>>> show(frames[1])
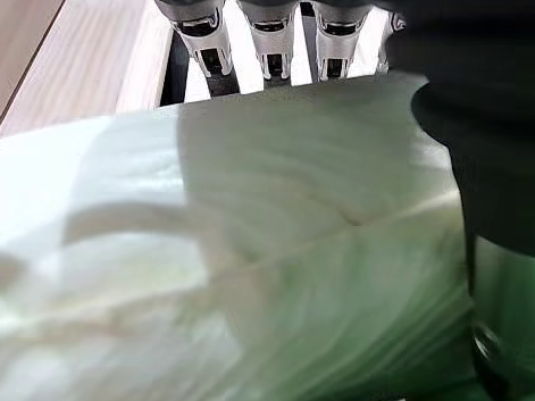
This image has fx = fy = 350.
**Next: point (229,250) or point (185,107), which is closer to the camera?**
Point (229,250).

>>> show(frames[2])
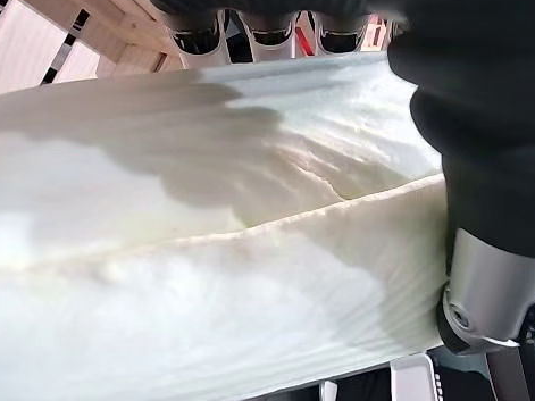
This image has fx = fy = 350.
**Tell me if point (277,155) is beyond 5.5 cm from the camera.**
Yes.

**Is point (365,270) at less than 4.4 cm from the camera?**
No.

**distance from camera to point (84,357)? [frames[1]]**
8.0 cm.

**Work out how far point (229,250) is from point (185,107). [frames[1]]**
4.8 cm.

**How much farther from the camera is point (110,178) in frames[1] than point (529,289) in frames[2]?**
2.1 cm.

